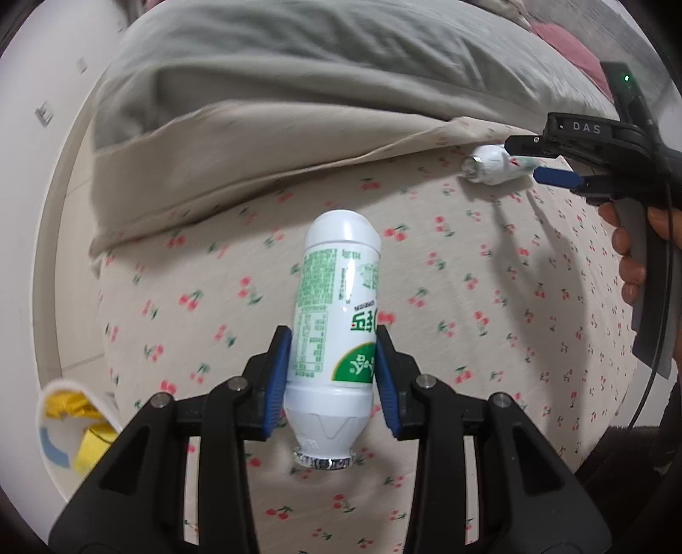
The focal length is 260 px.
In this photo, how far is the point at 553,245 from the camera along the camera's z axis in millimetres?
188

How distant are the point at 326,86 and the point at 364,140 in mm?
40

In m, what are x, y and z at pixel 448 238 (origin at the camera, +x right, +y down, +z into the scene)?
(0.086, -0.022, 0.177)

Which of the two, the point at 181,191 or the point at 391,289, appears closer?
the point at 181,191

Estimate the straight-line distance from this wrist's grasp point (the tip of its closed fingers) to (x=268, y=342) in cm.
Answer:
3.9

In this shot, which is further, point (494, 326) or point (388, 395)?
point (494, 326)

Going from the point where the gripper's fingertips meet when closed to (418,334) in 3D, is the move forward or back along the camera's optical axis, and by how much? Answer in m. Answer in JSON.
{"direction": "forward", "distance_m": 0.022}

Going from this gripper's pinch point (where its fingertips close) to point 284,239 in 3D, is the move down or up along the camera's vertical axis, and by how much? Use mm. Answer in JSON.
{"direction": "up", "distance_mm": 54}

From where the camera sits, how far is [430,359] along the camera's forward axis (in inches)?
5.82

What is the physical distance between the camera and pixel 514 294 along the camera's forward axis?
0.549ft

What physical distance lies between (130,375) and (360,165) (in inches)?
8.82

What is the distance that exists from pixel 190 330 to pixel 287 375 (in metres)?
0.080

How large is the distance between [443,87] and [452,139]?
47mm

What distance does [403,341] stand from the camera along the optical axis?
0.494 ft

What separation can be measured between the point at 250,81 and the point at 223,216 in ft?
0.297

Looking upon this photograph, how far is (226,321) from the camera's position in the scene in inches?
5.72

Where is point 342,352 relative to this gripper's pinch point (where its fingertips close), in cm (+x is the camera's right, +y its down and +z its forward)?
(0.5, -0.3, -3.4)

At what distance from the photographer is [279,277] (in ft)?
0.516

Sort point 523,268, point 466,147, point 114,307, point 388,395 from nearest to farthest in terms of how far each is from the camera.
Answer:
1. point 388,395
2. point 114,307
3. point 523,268
4. point 466,147

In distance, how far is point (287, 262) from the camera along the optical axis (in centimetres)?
16.1

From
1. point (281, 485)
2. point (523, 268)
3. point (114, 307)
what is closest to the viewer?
point (281, 485)

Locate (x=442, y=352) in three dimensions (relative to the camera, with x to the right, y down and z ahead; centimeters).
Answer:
(7.1, 5.3, 15.0)

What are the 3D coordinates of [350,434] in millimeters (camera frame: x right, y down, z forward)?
(8, 66, 88)

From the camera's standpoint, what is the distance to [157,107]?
3.53 inches

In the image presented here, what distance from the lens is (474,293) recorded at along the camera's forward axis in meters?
0.165

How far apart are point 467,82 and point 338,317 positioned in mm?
223
